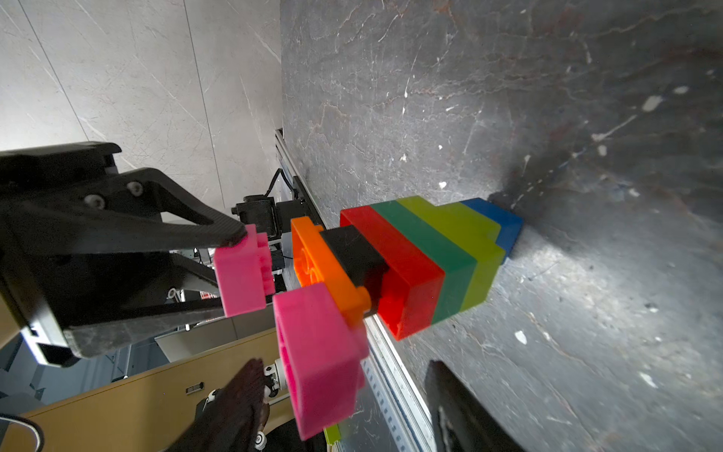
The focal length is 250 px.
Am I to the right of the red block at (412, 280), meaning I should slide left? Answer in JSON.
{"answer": false}

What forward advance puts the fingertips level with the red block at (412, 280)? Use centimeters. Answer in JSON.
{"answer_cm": 3.3}

